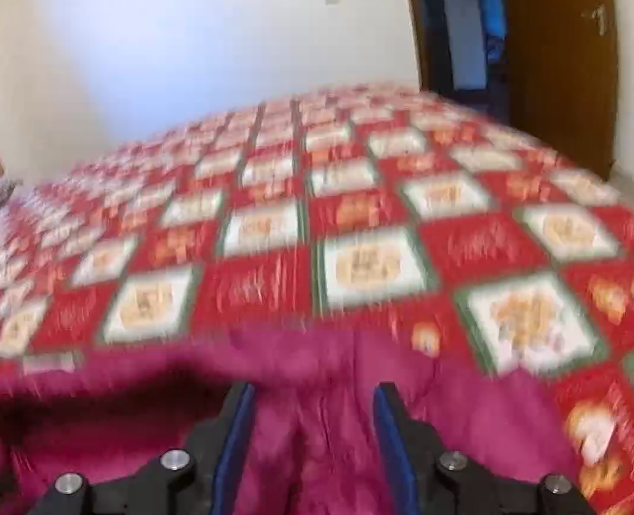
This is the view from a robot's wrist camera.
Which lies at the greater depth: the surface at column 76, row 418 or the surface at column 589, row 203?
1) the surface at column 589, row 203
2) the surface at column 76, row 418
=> 1
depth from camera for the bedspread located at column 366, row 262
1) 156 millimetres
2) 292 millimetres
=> 2
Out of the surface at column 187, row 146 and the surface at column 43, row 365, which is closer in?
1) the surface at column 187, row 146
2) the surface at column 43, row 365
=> 2
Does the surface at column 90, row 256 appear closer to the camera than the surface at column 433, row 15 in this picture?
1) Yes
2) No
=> 1
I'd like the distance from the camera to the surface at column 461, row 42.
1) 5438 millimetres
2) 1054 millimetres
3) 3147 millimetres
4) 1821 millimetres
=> 3
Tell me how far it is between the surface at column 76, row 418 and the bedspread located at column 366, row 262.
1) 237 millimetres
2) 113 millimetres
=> 1
